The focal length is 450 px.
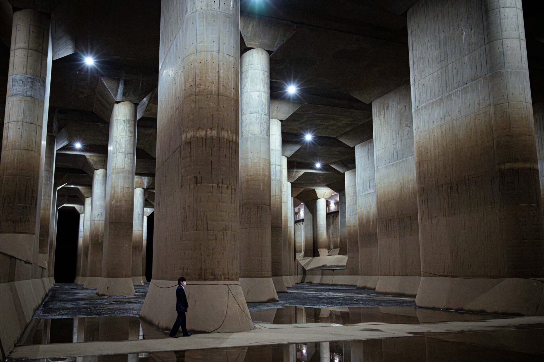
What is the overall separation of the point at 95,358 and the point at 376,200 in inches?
916

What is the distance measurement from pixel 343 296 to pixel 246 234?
641 centimetres

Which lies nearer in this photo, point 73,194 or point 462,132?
point 462,132

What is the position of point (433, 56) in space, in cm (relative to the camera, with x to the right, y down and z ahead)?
(609, -468, 1703)

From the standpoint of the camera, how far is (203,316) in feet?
31.0

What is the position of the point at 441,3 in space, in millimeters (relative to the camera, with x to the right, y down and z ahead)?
(6365, -6680, 17031)

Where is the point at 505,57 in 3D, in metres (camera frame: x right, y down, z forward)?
(7.38, -3.90, 14.28)

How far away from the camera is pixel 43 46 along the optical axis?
64.1 feet

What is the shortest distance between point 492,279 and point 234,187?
28.0 ft

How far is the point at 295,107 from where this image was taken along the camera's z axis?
97.2ft

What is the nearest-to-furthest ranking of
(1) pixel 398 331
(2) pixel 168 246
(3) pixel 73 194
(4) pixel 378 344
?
1. (4) pixel 378 344
2. (1) pixel 398 331
3. (2) pixel 168 246
4. (3) pixel 73 194

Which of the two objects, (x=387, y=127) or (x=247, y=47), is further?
(x=387, y=127)

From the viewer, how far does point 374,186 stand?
33625 millimetres

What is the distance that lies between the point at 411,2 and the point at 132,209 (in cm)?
1846

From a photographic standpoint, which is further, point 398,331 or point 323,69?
point 323,69

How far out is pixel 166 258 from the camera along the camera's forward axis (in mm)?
11453

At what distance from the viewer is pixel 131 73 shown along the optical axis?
84.0 ft

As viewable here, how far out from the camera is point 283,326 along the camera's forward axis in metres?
10.3

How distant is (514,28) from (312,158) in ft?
97.0

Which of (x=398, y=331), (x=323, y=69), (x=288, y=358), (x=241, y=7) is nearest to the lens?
(x=288, y=358)

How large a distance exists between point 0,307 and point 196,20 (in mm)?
7489

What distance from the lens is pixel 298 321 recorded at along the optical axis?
11.4m

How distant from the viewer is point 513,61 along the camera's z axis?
14.2 m
